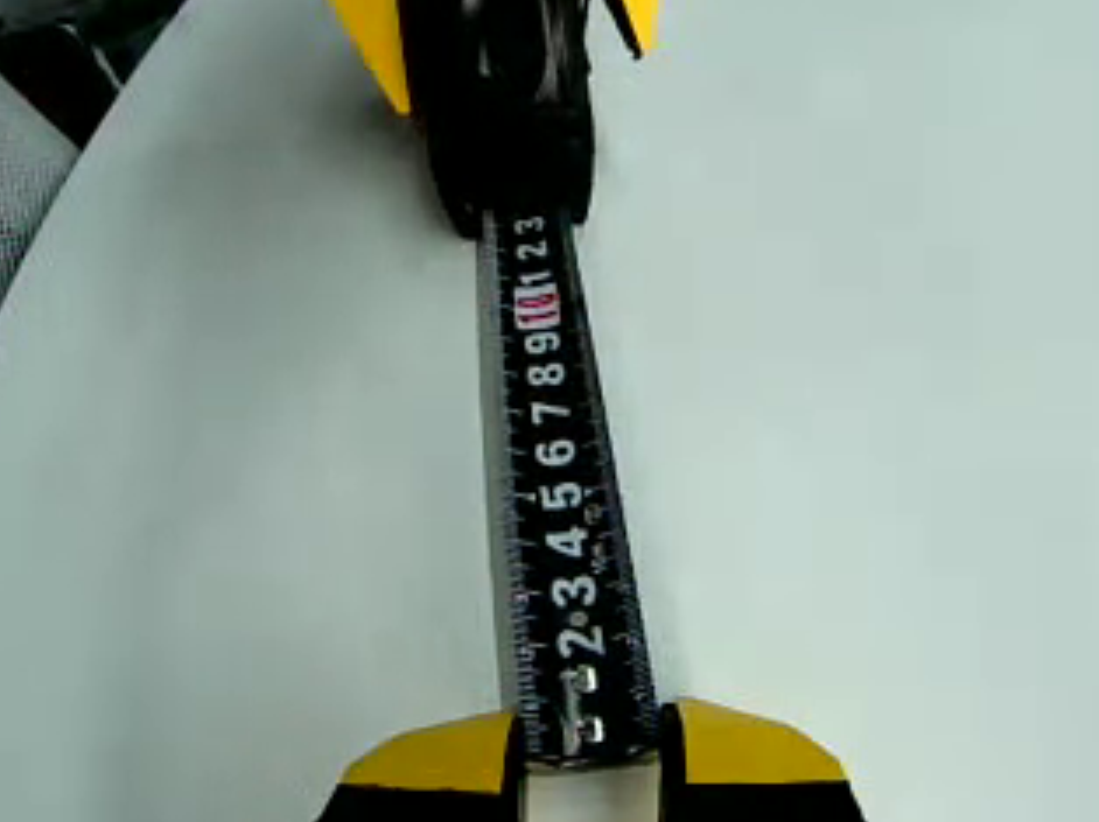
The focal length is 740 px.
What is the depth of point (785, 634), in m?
0.129
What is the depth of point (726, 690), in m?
0.123
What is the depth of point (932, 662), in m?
0.122
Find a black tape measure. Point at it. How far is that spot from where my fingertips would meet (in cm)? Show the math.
Where the fingertips would meet: pixel (617, 684), depth ≈ 12.5 cm
Black tape measure: pixel (582, 694), depth ≈ 11.0 cm
Forward = object depth - fingertip depth = 11.0 - 12.5 = -1.5 cm
Right of the fingertips ≈ -0.6 cm
Down from the fingertips ≈ -0.6 cm
Straight-line distance = √(forward² + right² + down²) = √((-1.5)² + (-0.6)² + (-0.6)²) = 1.7 cm
